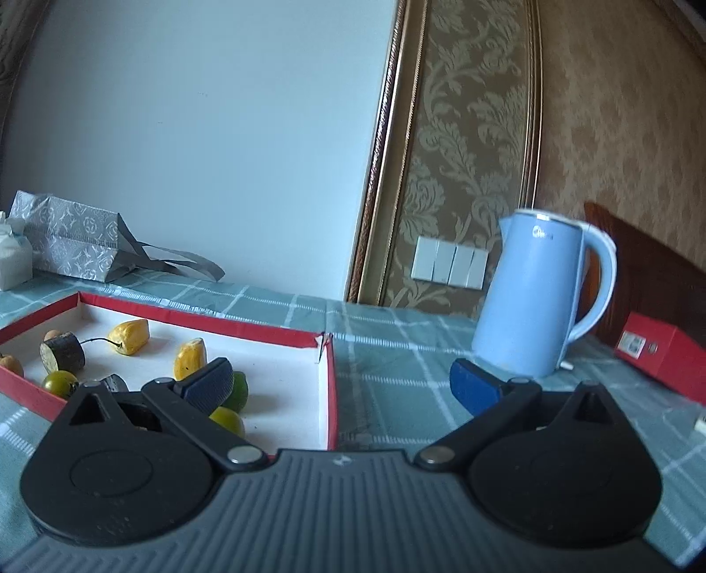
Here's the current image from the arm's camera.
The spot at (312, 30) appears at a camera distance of 24.4 in.
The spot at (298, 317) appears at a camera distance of 19.2 in.
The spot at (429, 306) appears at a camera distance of 27.5 in.
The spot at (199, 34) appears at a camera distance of 24.0 in.
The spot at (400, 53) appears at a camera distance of 22.6 in.
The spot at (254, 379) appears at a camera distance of 11.4 in.
